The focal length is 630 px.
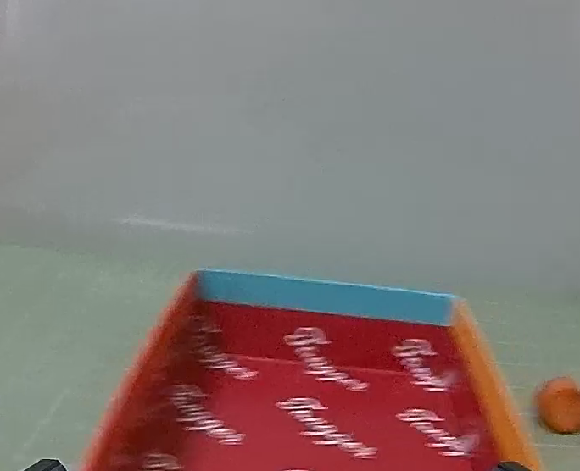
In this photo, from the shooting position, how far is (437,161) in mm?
564

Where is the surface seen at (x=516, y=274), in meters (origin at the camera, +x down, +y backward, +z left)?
(0.033, -0.582, -0.218)

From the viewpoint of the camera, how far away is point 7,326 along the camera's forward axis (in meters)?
0.411

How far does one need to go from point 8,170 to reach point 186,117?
0.652 ft

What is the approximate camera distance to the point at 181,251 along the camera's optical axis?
0.610 metres

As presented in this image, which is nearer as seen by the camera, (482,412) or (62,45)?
(482,412)

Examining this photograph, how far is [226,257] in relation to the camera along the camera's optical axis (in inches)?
23.87

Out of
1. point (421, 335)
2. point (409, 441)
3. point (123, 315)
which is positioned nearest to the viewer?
point (409, 441)

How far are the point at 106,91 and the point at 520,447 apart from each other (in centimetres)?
48.7

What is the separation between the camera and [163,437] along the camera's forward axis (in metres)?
0.308

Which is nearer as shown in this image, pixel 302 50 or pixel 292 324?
pixel 292 324

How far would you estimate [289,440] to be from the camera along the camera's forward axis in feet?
1.041

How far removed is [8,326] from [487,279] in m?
0.425

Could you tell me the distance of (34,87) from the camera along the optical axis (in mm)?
581

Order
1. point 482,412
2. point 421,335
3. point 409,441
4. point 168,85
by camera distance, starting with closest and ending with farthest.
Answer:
point 482,412
point 409,441
point 421,335
point 168,85

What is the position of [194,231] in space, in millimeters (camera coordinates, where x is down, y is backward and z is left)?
(-4, -603, 91)

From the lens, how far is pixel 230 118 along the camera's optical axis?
57.3cm

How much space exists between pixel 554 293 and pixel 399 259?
155mm

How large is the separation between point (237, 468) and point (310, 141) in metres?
0.346

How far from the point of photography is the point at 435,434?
33.4 cm

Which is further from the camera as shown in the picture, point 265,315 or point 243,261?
point 243,261

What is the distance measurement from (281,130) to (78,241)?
233 millimetres

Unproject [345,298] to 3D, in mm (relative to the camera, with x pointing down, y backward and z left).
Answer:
(39, -389, -34)
